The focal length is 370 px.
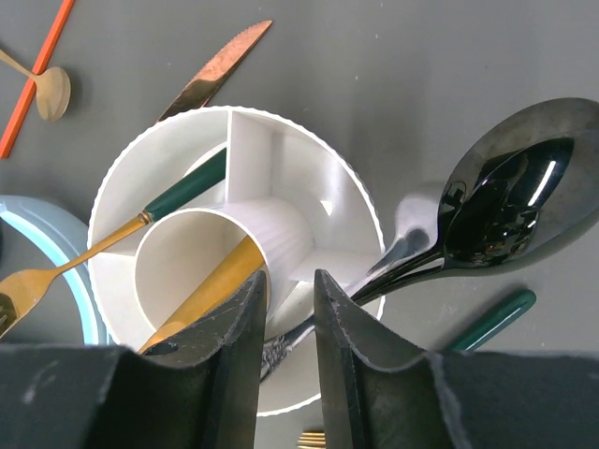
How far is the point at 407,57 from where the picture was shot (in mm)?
230

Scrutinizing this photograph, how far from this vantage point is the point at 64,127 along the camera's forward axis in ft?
0.942

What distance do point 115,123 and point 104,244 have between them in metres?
0.137

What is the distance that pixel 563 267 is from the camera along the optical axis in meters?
0.227

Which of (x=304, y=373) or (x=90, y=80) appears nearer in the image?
(x=304, y=373)

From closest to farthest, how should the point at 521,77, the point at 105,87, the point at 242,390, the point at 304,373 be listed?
the point at 242,390, the point at 304,373, the point at 521,77, the point at 105,87

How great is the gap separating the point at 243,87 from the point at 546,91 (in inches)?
7.51

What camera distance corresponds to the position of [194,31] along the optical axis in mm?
256

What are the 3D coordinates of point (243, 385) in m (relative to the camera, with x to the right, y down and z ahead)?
(-0.012, 0.035, 0.081)

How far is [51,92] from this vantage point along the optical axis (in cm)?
26.5

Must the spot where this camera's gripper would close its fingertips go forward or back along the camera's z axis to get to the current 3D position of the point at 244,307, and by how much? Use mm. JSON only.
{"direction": "back", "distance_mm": 48}

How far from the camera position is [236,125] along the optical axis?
164 millimetres

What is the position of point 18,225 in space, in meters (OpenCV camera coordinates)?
(-0.194, -0.001, 0.250)

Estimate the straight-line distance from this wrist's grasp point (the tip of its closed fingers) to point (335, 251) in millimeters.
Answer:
84

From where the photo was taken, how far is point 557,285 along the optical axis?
0.230 metres

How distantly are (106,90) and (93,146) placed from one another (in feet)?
0.145

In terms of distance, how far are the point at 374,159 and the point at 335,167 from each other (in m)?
0.036

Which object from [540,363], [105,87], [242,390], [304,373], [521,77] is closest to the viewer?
[540,363]

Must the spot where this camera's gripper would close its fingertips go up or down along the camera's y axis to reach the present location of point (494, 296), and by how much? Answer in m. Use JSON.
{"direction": "down", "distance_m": 0.025}

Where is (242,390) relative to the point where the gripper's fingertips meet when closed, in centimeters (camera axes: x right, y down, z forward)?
(-0.9, 1.6, -6.9)

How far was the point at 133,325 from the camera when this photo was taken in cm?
19.7

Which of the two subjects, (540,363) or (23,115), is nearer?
(540,363)

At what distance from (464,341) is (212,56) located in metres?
0.259

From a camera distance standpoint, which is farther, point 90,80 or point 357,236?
point 90,80

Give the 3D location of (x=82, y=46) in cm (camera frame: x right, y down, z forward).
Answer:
(-16.4, -13.8, 27.5)

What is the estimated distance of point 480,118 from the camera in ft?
0.742

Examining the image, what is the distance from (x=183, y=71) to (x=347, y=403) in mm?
261
